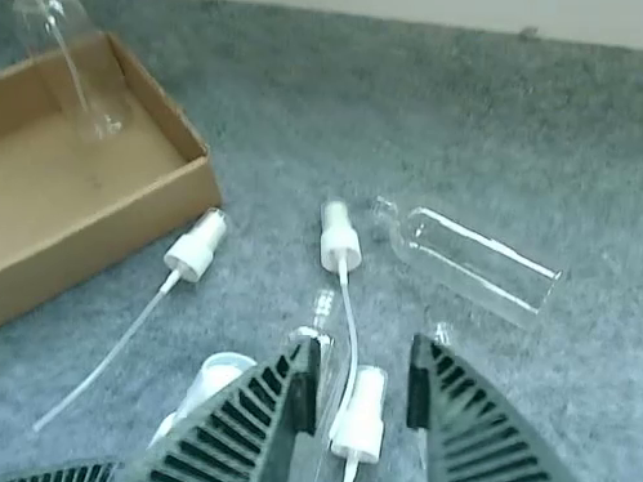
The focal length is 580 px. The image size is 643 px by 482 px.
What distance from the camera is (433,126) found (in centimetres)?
39.7

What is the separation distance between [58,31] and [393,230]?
0.23 m

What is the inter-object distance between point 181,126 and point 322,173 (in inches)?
3.64

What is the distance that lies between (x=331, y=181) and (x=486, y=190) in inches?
3.92

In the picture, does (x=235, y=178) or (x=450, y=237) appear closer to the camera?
(x=450, y=237)

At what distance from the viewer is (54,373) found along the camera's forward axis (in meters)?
0.32

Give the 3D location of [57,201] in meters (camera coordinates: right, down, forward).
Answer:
(-0.167, -0.025, 0.385)

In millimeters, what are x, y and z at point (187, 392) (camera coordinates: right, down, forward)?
(-68, 78, 304)

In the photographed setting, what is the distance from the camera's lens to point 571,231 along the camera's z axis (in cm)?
34.0

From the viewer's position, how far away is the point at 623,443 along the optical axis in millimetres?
271

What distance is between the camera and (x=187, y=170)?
33.5cm

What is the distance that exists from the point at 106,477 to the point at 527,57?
1.264 feet

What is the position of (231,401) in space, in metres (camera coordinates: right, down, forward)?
(-0.016, 0.028, 0.104)

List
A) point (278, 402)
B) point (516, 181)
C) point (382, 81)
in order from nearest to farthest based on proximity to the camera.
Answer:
point (278, 402), point (516, 181), point (382, 81)

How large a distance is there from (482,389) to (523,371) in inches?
8.17

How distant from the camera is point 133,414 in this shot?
0.30 m

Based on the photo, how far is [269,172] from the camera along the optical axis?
387 mm

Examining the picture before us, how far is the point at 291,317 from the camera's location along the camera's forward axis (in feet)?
1.07

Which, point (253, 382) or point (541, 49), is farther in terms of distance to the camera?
point (541, 49)

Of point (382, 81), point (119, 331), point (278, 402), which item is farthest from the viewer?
point (382, 81)

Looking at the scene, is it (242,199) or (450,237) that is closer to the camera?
(450,237)

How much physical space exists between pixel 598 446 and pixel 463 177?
0.18 meters

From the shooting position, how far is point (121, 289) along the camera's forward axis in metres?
0.34
